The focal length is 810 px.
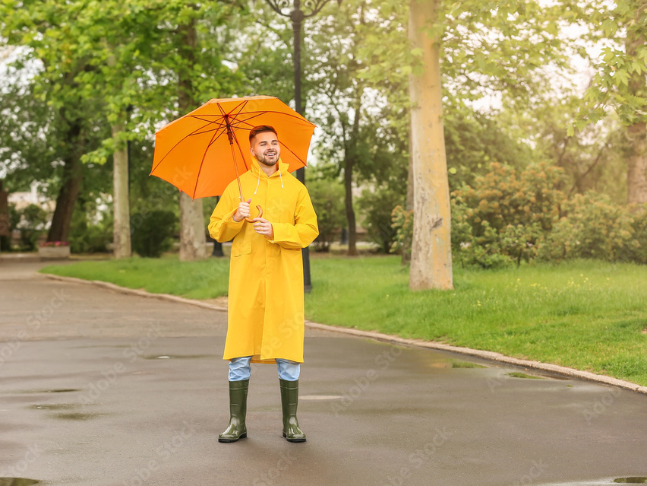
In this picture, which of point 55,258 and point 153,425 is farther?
point 55,258

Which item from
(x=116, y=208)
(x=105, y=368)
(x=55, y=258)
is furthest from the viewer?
(x=55, y=258)

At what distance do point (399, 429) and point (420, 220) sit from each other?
26.4 feet

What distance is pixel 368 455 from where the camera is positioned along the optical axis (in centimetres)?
551

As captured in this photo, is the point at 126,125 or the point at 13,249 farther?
the point at 13,249

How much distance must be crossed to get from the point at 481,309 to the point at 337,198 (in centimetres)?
2760

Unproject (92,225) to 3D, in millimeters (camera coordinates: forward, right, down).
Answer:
(41521, -11953, -902)

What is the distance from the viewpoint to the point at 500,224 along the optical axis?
19.5 metres

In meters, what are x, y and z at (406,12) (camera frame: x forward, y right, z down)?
(16.43, 1.69, -4.69)

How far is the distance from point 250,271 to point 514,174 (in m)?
15.0

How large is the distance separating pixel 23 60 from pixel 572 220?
58.1 feet

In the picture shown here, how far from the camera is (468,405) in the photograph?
7.11m

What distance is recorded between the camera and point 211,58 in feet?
72.4

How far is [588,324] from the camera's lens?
34.6 feet

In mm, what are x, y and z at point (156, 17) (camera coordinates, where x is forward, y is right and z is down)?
(20094, -4188, -5641)

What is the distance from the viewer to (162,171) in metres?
6.32

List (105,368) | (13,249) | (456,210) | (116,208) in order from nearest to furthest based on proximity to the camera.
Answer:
(105,368) < (456,210) < (116,208) < (13,249)

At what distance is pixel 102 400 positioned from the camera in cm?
726

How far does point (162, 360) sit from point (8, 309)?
21.9ft

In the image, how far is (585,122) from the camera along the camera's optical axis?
382 inches

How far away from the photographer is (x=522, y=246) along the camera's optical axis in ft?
59.2

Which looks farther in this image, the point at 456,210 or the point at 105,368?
the point at 456,210

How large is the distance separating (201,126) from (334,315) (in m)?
8.13
